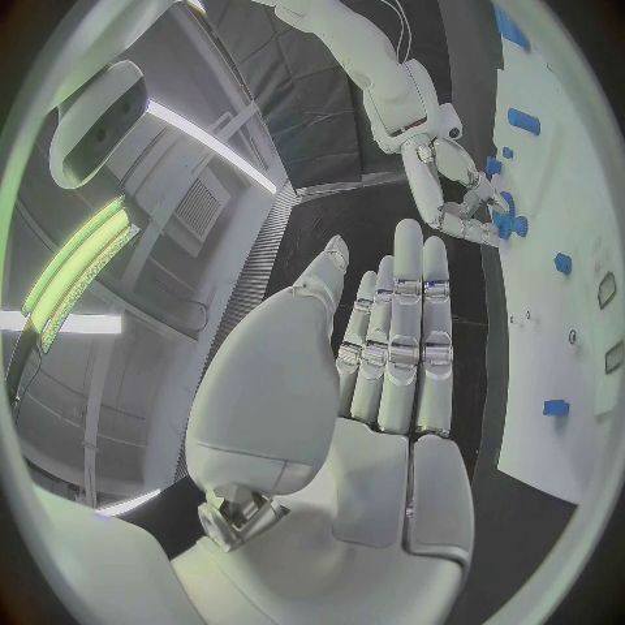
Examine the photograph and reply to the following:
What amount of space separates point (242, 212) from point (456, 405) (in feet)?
7.83

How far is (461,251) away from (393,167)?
731 mm

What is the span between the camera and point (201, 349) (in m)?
1.43

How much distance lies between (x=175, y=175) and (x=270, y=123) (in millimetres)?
992

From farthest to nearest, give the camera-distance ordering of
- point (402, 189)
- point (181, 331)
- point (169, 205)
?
1. point (181, 331)
2. point (169, 205)
3. point (402, 189)

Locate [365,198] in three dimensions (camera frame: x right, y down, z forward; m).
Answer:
(0.332, -0.626, 1.079)

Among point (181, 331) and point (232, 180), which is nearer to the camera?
point (181, 331)

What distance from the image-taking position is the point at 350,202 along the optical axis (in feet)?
3.71

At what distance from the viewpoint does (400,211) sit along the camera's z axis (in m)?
0.91

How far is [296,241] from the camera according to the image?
127.0cm

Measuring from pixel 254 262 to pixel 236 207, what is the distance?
3.130 feet

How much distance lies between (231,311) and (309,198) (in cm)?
102.6

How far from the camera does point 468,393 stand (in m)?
0.49

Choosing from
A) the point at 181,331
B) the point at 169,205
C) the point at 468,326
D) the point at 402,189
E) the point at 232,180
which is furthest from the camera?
the point at 232,180

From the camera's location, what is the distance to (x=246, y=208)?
195.7cm

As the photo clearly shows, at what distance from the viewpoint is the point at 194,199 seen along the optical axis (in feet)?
4.82

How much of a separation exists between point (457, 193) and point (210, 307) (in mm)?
2108

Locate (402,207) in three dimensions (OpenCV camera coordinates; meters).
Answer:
(0.515, -0.505, 0.908)

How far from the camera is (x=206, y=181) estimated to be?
5.036 ft

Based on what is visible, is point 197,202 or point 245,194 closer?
point 197,202

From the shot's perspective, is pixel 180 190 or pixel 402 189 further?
pixel 180 190

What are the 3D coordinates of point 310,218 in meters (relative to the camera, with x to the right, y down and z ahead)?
(-0.043, -0.588, 1.282)

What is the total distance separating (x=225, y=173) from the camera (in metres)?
1.72
